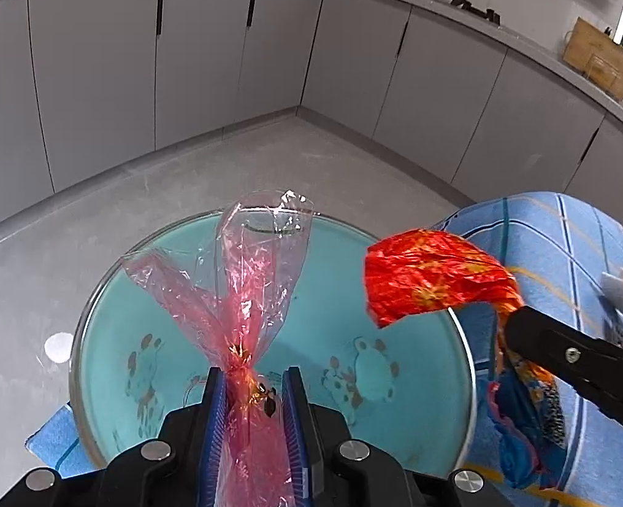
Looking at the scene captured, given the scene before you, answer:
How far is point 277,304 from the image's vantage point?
133 mm

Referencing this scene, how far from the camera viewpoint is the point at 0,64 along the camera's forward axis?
0.578 meters

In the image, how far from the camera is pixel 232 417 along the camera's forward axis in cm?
10.5

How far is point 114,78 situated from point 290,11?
79.8 centimetres

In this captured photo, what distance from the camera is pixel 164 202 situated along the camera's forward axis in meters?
1.151

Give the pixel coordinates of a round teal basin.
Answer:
[411, 325]

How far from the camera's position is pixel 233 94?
136.1 centimetres

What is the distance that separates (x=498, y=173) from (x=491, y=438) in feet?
4.667

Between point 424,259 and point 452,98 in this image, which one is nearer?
point 424,259

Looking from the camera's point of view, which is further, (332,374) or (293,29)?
(293,29)

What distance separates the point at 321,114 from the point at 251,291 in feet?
5.764

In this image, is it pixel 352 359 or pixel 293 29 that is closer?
pixel 352 359

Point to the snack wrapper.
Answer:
(428, 276)

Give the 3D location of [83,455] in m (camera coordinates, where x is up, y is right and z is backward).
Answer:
(-0.201, -0.222, -0.288)

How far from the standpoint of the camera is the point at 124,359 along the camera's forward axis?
208 millimetres

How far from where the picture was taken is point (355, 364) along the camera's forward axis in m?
0.313

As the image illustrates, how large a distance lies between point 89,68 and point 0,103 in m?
0.267

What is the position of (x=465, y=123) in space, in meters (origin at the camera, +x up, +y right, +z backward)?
(0.518, 0.624, -1.365)

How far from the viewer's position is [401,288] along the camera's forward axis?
16.0 cm

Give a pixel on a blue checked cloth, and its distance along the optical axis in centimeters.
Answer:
[576, 264], 30.4 centimeters

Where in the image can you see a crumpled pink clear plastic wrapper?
(244, 299)
